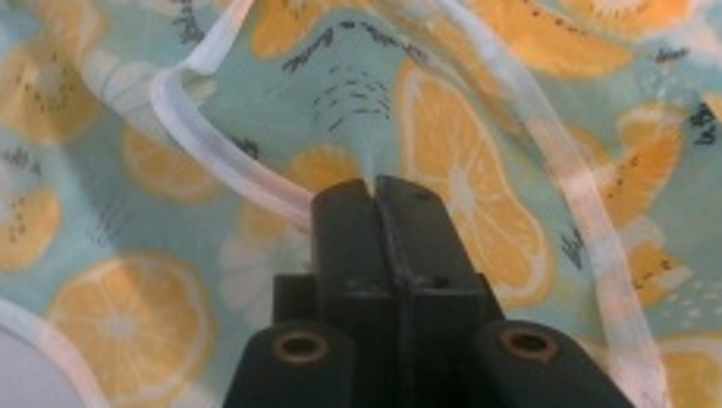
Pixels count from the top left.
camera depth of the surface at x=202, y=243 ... 19.9 centimetres
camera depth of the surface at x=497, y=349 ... 7.4 centimetres
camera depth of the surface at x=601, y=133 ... 21.5 centimetres
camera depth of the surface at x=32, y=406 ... 18.1 centimetres
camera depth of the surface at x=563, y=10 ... 24.5 centimetres
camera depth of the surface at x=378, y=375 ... 8.3 centimetres
